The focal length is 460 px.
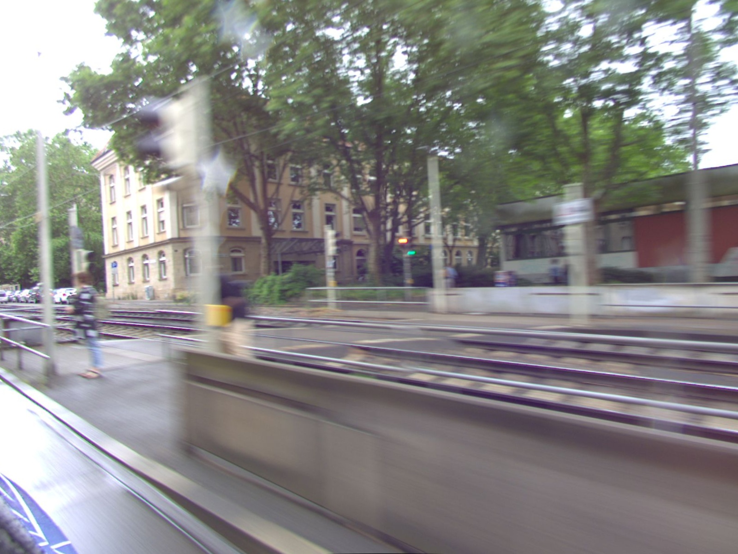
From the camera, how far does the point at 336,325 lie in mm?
16093

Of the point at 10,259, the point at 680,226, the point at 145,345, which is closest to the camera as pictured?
the point at 145,345

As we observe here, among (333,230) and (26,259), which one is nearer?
(333,230)

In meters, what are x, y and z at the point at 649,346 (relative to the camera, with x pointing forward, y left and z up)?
(8.87, -5.54, -1.32)

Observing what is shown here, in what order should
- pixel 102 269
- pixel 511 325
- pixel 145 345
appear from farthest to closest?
pixel 102 269
pixel 145 345
pixel 511 325

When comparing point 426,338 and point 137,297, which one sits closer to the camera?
point 426,338

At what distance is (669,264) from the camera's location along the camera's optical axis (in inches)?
868

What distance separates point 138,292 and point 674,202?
41621 mm

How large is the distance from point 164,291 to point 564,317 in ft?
113

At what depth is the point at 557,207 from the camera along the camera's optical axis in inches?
1004

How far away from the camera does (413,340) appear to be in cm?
1140

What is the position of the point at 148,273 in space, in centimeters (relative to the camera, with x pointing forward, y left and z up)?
(4137, 1940, 32)

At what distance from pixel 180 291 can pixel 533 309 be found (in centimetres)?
3136

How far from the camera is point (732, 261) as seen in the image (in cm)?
1900

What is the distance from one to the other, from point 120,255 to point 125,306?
5.07 m

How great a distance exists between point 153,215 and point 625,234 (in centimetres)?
3565

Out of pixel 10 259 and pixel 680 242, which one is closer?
pixel 680 242

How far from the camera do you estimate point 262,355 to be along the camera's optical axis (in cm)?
1052

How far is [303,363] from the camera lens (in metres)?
9.38

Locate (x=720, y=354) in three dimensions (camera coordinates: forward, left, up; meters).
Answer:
(7.65, -6.03, -1.29)

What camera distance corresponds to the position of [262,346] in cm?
1193

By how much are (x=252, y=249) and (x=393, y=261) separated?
14031 millimetres

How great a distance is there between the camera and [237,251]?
38.8 metres
